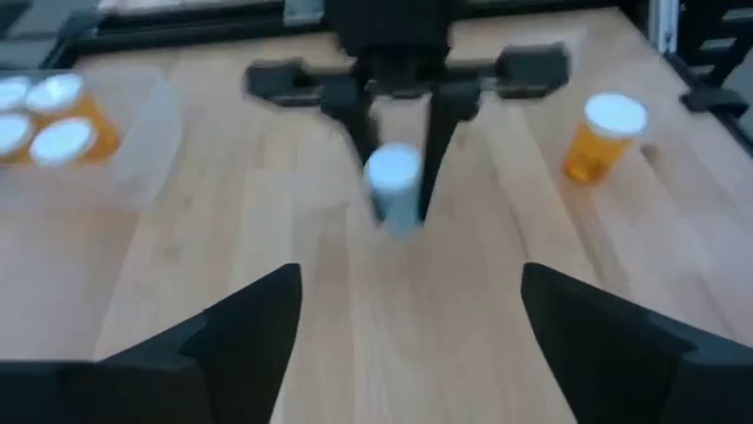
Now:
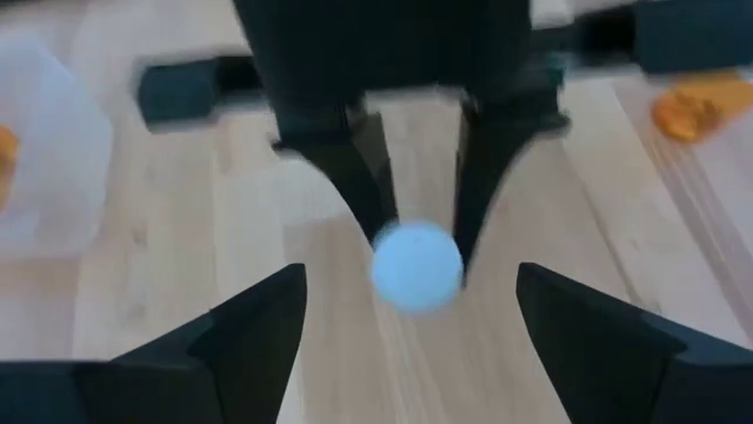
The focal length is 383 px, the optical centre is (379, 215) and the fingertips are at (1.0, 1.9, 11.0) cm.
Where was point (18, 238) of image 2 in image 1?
[101, 193]
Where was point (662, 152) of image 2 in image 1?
[568, 191]
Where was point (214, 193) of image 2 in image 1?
[247, 183]
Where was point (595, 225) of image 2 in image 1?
[520, 243]
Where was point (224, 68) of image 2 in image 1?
[296, 75]
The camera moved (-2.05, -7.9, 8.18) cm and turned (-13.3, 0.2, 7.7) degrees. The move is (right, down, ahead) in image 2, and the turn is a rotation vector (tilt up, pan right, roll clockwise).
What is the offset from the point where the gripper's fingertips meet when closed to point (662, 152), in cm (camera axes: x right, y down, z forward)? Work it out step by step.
In image 1: (568, 191)
Lens distortion: small
With the camera's turn undone = (568, 191) rotated by (13.3, -0.2, -7.7) degrees = (565, 72)
Shift in x = 565 - 662 = -97 px
Pixels from centre = 565 - 379 = 186 px
Depth = (focal length * move right - pixels from centre * move ahead) / shift = (383 * (-2.05) - 186 * 8.18) / (-97) = (-785.15 - 1521.48) / (-97) = -2306.63 / (-97) = 23.8 cm
Right of the camera ~ 17.9 cm
Down from the camera ~ -4.0 cm
From the fingertips = (right, down, depth) - fingertips = (17.9, -4.0, 23.8) - (1.0, 1.9, 11.0) = (16.9, -5.9, 12.8) cm
If I closed now, would that point be between the fingertips? no
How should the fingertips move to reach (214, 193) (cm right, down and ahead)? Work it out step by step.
In image 1: (247, 183)
Lens distortion: small
With the camera's turn undone = (247, 183) rotated by (13.3, -0.2, -7.7) degrees = (230, 110)
Shift in y = 110 - 193 = -83 px
Pixels from centre = 110 - 215 = -105 px
Depth = (focal length * move down - pixels from centre * move ahead) / shift = (383 * (-7.9) - (-105) * 8.18) / (-83) = (-3025.7 - (-858.9)) / (-83) = -2166.8 / (-83) = 26.1 cm
Right of the camera = (x - centre x) * depth / focal length = (214 - 379) * 26.1 / 383 = -11.2 cm
Down from the camera = (y - centre y) * depth / focal length = (193 - 215) * 26.1 / 383 = -1.5 cm
From the fingertips = (right, down, depth) - fingertips = (-11.2, -1.5, 26.1) - (1.0, 1.9, 11.0) = (-12.2, -3.4, 15.1) cm
If I closed now, would that point be between the fingertips? no
